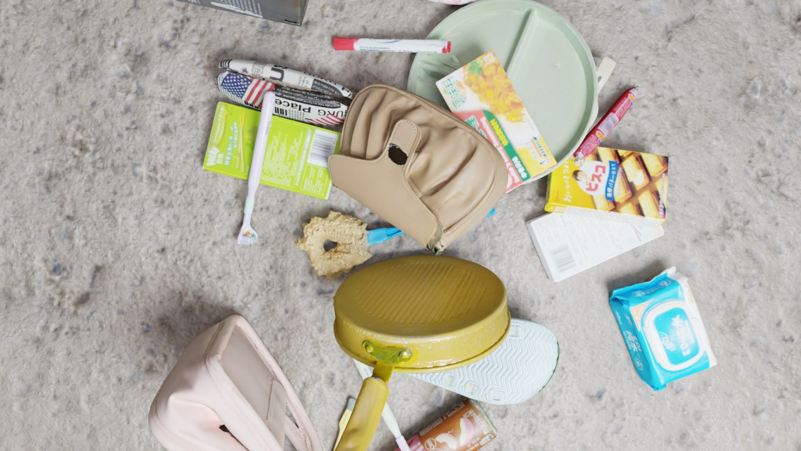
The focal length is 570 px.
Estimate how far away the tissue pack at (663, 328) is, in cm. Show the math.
Opposite edges: (644, 281), (683, 377)
True span across the view ≈ 13.1 cm
Span in pixels = √((683 − 644)² + (377 − 281)²) = 104 px
Depth = focal length × true span ÷ span in pixels = 570 × 13.1 ÷ 104 = 71.8 cm
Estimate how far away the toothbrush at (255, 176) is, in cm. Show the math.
Opposite edges: (272, 91), (245, 245)
True span across the view ≈ 18.5 cm
Span in pixels = √((272 − 245)² + (245 − 91)²) = 156 px
Depth = focal length × true span ÷ span in pixels = 570 × 18.5 ÷ 156 = 67.6 cm
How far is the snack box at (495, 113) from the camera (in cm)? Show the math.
Opposite edges: (462, 66), (528, 180)
True span across the view ≈ 15.7 cm
Span in pixels = √((528 − 462)² + (180 − 66)²) = 132 px
Depth = focal length × true span ÷ span in pixels = 570 × 15.7 ÷ 132 = 67.8 cm
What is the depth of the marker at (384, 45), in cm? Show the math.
Opposite edges: (332, 43), (451, 46)
True span across the view ≈ 14.5 cm
Span in pixels = √((451 − 332)² + (46 − 43)²) = 119 px
Depth = focal length × true span ÷ span in pixels = 570 × 14.5 ÷ 119 = 69.5 cm
